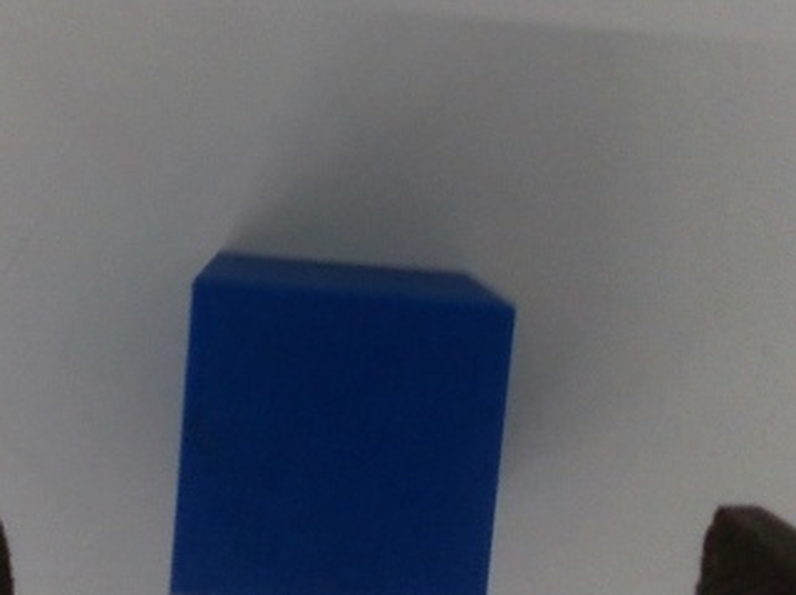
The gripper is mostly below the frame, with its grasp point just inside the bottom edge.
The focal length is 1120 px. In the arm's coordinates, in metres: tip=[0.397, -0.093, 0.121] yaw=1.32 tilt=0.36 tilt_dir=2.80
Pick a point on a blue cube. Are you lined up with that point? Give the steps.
Blue cube: pixel (345, 435)
Spot straight below the gripper: (324, 508)
Offset right in the picture: about 0.003 m
Offset up in the picture: about 0.011 m
Picture right, in the arm's axes = (cos(yaw), sin(yaw)) = (cos(1.32), sin(1.32)) = (0.248, 0.969)
Picture up, in the arm's axes = (-sin(yaw), cos(yaw)) = (-0.969, 0.248)
Move = offset right * picture right + offset up * picture up = 0.003 * (0.248, 0.969) + 0.011 * (-0.969, 0.248) = (-0.010, 0.006) m
Goal = tip + move = (0.397, -0.093) + (-0.010, 0.006) = (0.387, -0.087) m
Distance to move = sqrt((-0.010)^2 + 0.006^2) = 0.012 m
Lined up (within 0.02 m)? 0.012 < 0.02, so yes
